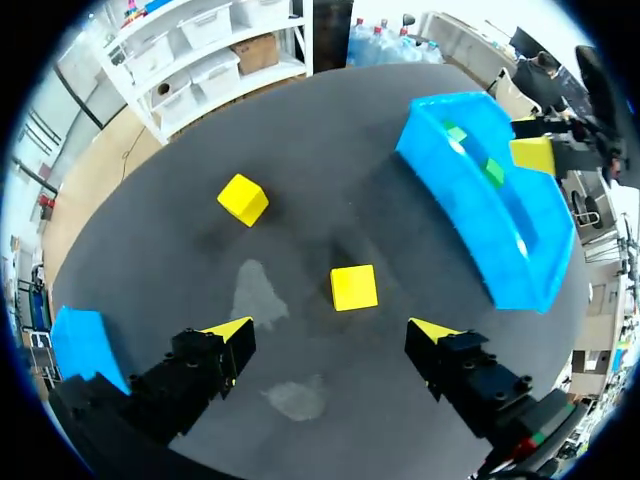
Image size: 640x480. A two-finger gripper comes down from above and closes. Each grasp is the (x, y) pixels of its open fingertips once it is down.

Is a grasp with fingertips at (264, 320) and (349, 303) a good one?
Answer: No

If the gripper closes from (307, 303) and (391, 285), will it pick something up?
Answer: Yes

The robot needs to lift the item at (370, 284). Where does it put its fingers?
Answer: [[318, 292], [380, 284]]

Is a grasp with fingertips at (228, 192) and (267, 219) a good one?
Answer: Yes

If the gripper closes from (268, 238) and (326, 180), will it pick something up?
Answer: No

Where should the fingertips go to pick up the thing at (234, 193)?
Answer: [[225, 180], [273, 233]]

